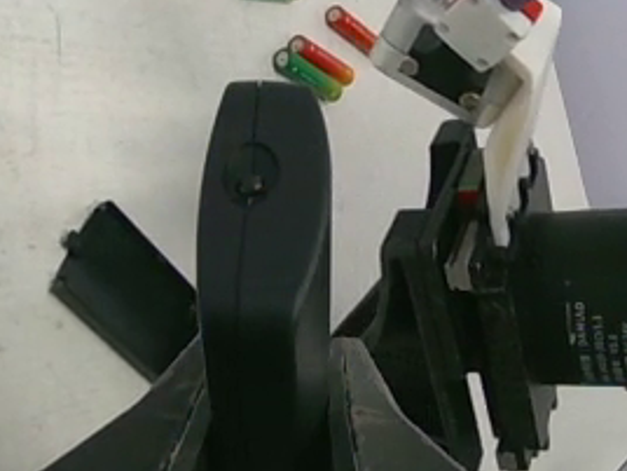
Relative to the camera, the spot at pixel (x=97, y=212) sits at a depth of 30 centimetres.
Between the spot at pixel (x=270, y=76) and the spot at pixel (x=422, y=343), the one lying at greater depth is the spot at pixel (x=270, y=76).
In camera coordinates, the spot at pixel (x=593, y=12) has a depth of 79 centimetres.
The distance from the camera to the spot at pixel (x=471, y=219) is 28 centimetres.
